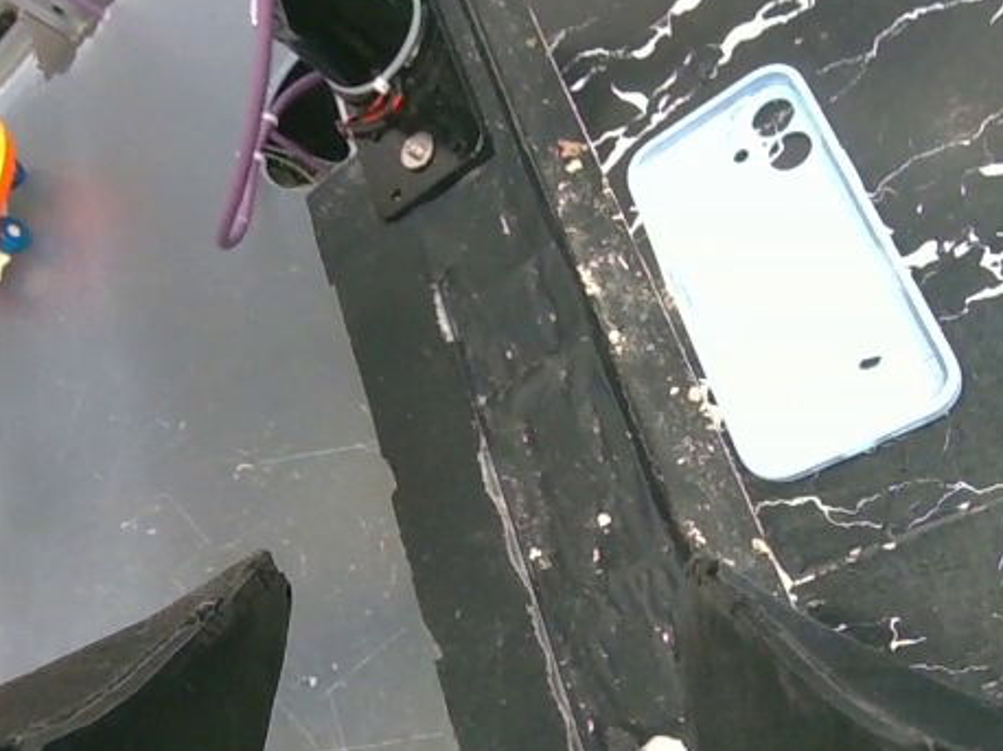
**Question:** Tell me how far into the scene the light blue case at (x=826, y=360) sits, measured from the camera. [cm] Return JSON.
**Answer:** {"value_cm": 30.1}

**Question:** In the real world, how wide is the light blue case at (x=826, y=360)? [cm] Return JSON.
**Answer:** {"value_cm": 7.6}

